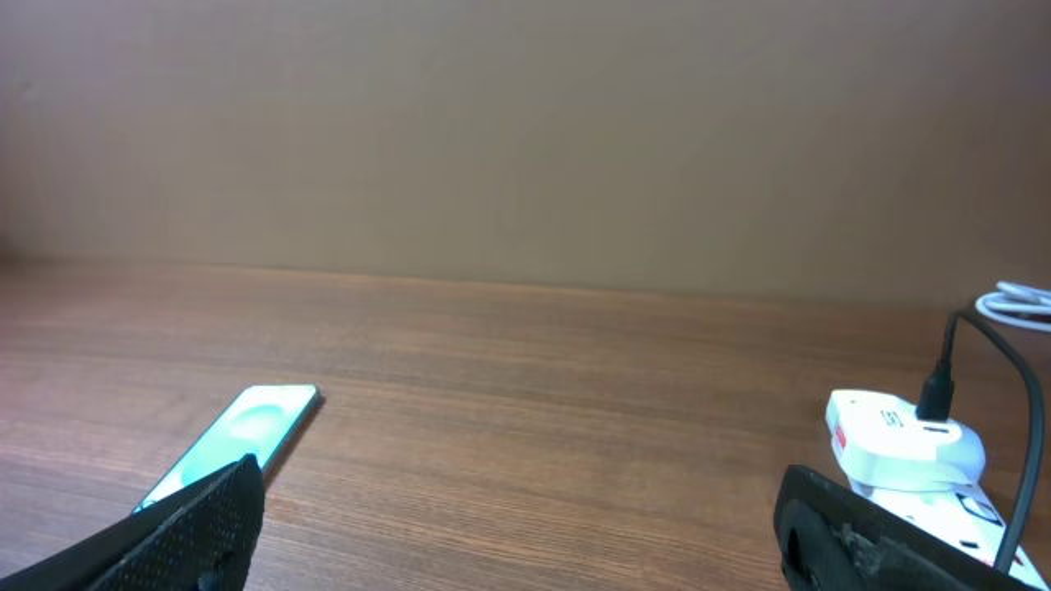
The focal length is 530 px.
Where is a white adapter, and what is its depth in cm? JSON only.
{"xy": [907, 453], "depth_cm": 29.0}
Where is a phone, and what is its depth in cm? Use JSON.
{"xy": [260, 421], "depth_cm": 41.3}
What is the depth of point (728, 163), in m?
0.545
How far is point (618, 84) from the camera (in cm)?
53.8
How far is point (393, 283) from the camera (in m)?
0.673
